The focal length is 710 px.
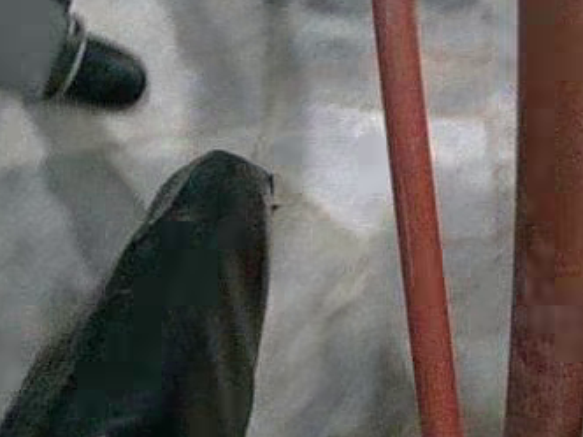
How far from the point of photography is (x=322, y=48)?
79.2 centimetres

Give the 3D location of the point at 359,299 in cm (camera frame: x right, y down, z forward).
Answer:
(8.0, 9.3, 83.2)

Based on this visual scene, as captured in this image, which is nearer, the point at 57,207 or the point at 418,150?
the point at 418,150

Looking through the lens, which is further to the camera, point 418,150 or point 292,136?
point 292,136

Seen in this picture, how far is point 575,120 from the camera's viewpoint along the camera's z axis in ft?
0.244

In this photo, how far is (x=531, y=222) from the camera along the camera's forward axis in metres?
0.082

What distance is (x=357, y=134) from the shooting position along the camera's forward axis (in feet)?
2.650

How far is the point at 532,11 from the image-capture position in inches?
2.83

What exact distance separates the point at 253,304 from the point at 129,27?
0.725 m

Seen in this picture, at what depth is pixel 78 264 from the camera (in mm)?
792

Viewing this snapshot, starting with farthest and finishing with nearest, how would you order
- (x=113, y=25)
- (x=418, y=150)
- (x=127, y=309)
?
1. (x=113, y=25)
2. (x=418, y=150)
3. (x=127, y=309)

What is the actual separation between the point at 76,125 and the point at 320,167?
0.262 metres

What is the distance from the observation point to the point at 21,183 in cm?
77.6

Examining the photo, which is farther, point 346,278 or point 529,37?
point 346,278

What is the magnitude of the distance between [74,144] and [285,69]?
235 mm

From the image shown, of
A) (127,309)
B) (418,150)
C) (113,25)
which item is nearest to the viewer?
(127,309)

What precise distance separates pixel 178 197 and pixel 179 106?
0.708 metres

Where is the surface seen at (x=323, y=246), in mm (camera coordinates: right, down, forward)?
(38, 32, 819)

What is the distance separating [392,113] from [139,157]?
617mm

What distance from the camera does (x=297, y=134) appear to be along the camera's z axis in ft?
2.624

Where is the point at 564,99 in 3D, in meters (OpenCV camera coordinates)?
(0.030, -0.013, 0.074)

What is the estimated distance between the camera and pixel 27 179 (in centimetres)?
77.6

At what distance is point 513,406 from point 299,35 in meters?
0.729
